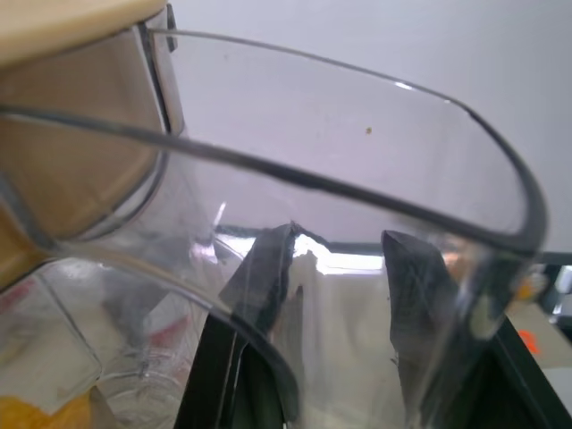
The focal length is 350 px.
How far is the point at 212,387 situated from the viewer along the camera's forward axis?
59mm

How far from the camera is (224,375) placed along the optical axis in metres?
0.060

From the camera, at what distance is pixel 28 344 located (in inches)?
5.93

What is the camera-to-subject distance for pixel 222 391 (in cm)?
5.9

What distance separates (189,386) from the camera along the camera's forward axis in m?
0.060
